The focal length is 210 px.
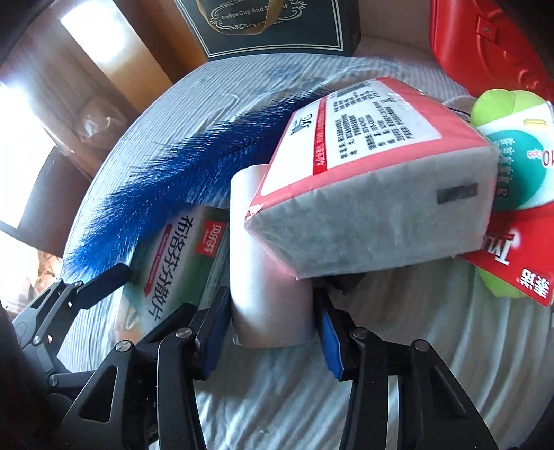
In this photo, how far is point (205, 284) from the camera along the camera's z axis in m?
0.13

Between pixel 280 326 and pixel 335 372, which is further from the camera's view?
pixel 280 326

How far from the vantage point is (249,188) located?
115 mm

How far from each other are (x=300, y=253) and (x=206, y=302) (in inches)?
3.36

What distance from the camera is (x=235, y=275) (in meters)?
0.11

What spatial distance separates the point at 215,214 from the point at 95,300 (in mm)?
123

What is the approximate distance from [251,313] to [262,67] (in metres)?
0.32

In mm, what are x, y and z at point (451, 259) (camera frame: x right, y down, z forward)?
(122, 16, 107)

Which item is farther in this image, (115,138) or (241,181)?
(115,138)

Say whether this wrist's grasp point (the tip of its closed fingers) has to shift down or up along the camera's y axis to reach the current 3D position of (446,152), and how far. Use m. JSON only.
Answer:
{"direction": "up", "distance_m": 0.054}

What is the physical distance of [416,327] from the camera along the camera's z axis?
102 mm

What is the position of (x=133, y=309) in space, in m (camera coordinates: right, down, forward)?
(-0.112, 0.059, 0.138)

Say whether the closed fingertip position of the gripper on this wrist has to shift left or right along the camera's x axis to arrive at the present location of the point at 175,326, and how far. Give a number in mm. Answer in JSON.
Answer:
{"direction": "left", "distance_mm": 58}

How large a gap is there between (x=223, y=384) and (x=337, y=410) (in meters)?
0.08

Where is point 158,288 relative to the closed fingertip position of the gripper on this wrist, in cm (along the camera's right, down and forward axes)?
(-8.5, 0.2, 0.9)

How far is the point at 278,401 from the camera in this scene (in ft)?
0.36

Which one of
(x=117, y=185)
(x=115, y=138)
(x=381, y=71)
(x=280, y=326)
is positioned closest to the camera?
(x=280, y=326)

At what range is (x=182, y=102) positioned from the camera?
0.846 feet

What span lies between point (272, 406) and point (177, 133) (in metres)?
0.30

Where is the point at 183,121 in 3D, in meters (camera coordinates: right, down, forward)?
(-0.117, -0.151, 0.235)

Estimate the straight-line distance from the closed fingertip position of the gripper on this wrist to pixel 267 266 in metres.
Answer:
0.04

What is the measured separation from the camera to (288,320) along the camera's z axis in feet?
0.32

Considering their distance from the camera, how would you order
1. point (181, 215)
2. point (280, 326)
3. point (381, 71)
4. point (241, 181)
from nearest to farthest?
point (280, 326), point (241, 181), point (181, 215), point (381, 71)

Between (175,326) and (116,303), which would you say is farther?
(116,303)

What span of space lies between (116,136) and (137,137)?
0.78m

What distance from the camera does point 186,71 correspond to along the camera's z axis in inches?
15.02

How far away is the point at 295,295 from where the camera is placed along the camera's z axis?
0.10m
